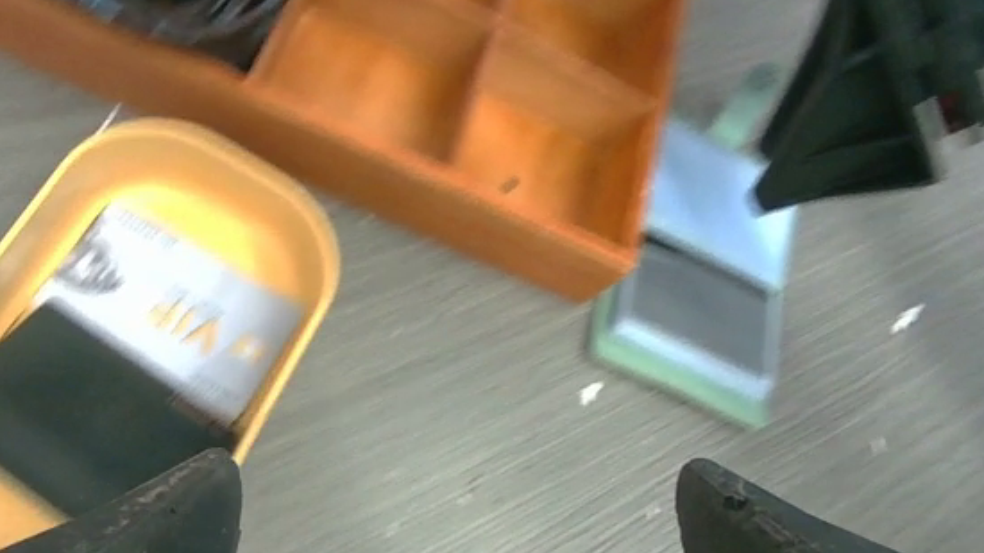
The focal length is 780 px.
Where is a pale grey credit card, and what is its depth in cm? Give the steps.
Location: (197, 324)
Edges: (136, 360), (205, 251)
Apparent size = √((205 − 136)² + (360 − 251)²) = 129 px
Real size ≈ 5.1 cm
Distance from the camera = focal length × real size ÷ apparent size = 780 × 5.1 ÷ 129 = 30.8 cm
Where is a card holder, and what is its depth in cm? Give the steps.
Location: (54, 407)
Edges: (34, 493), (128, 358)
Apparent size = √((128 − 34)² + (493 − 358)²) = 165 px
Real size ≈ 5.6 cm
Distance from the camera = focal length × real size ÷ apparent size = 780 × 5.6 ÷ 165 = 26.5 cm
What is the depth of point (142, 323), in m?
0.292
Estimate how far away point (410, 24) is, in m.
0.353
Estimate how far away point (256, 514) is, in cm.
29.8
